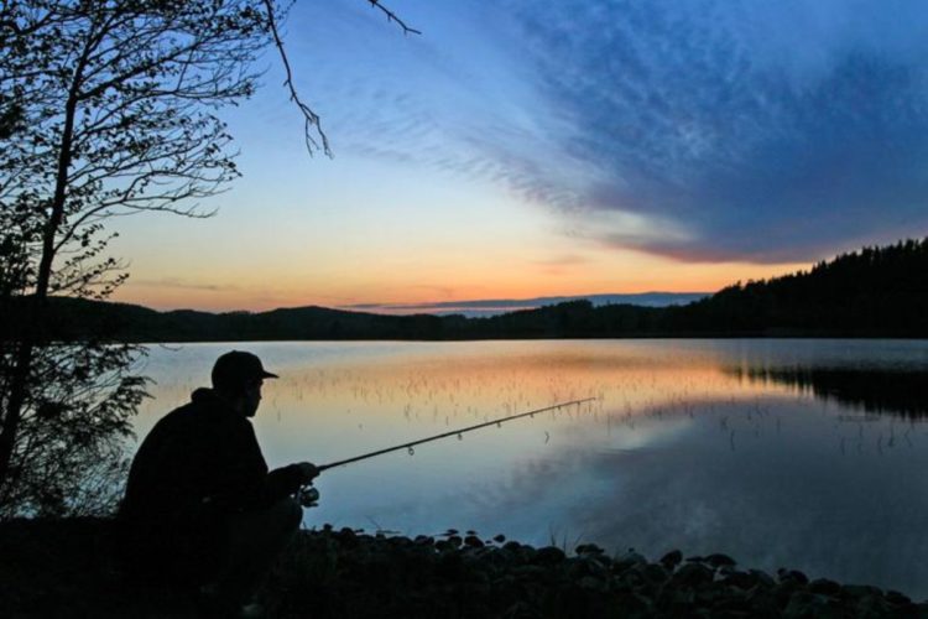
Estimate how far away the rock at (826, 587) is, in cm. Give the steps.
Endpoints: (809, 585), (840, 590)
Actual span ≈ 37.4 cm
Span in the image = √((840 - 809)² + (590 - 585)²) = 31 px
Focal length ≈ 620 px
Depth = focal length × actual span / span in the image = 620 × 37.4 / 31 = 748.0 cm
